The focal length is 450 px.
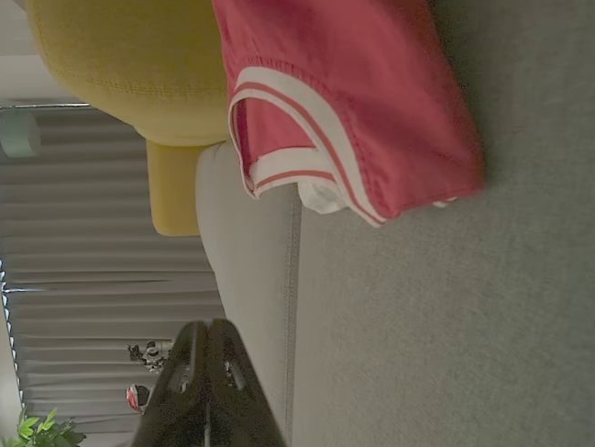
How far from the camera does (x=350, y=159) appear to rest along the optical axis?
21.6 centimetres

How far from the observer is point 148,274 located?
3.858 meters

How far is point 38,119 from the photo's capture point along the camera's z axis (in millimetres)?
3469

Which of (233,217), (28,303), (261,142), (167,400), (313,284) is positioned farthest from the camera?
(28,303)

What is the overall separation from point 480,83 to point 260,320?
62.5 cm

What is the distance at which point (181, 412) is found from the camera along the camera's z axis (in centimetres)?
7.0

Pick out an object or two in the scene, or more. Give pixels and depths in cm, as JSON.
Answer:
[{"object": "jersey", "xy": [341, 70], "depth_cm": 21.5}]

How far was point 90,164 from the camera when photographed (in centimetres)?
362.8

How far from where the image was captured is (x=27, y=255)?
11.725 ft

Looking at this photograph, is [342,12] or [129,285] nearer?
[342,12]

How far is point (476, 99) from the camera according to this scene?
19.3cm

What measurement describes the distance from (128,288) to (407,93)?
3.991 m

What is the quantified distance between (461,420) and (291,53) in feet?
0.583

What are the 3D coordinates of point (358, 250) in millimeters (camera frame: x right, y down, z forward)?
(36, 17, 288)

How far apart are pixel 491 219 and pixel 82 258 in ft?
13.173

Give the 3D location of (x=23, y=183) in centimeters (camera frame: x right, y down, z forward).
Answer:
(-227.2, -37.1, 351.1)

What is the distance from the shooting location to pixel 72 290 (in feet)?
12.141

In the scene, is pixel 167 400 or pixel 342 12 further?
pixel 342 12
